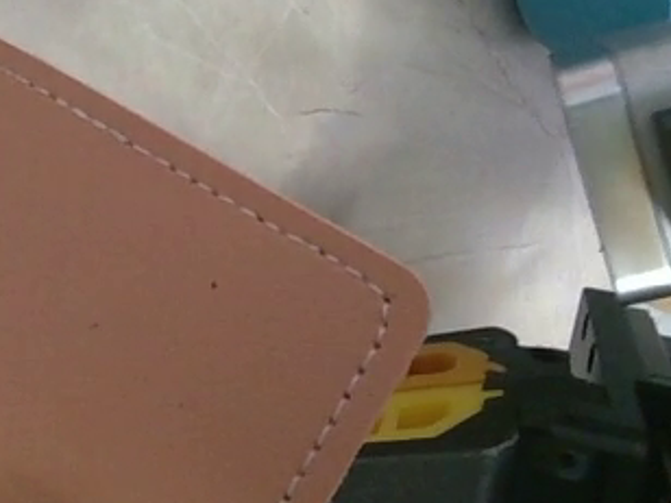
Please compute the straight-line distance between the stitched leather at pixel <57, 397> and point <495, 199>. A rough figure will do. Around 7 inches.
How much more depth does point <410, 38> have than the stitched leather at pixel <57, 397>? A rough figure will do. Around 4 inches.
As seen in the photo, which lies farther from the camera: point <441, 14> or point <218, 11>? Point <441, 14>.
What's the range from the camera to point <79, 105>? A rough figure will do. Around 4 inches.
